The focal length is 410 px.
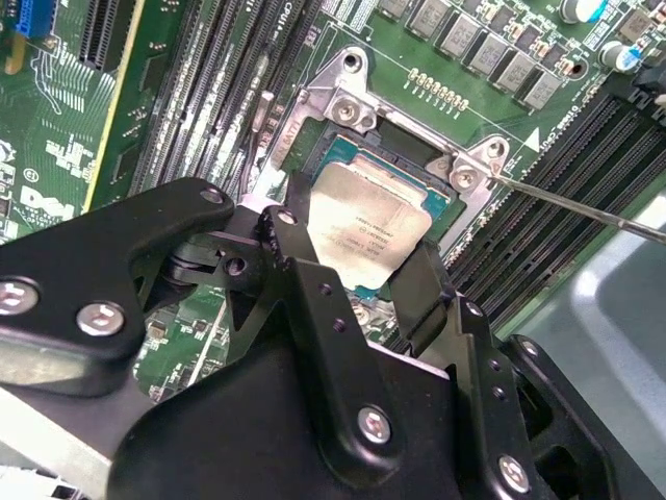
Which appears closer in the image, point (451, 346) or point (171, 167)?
point (451, 346)

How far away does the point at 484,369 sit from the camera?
0.092 metres

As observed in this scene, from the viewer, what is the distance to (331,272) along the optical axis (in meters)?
0.094

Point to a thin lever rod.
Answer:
[583,208]

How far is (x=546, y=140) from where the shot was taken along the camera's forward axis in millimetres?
139

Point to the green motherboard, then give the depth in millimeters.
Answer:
(61, 125), 139 millimeters

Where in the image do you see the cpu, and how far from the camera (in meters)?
[366,227], 0.147 meters

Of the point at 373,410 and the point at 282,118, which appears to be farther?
the point at 282,118

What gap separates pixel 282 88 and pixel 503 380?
0.104 metres

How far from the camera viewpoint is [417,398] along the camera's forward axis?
0.082 meters

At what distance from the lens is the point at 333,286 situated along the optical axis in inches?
3.51

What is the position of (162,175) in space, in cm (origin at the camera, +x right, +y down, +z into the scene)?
(-6.0, -2.5, 14.5)

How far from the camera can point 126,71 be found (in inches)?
3.88

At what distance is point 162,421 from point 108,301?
0.069 ft

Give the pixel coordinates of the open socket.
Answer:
(343, 114)

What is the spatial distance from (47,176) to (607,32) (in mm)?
192

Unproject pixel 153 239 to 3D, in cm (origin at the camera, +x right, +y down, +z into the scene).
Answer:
(-3.6, -0.2, 8.3)

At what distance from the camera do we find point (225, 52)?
0.125m

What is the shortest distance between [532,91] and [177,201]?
10.8 centimetres

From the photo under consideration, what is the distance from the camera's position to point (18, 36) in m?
0.116

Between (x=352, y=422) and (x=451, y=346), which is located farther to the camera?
(x=451, y=346)
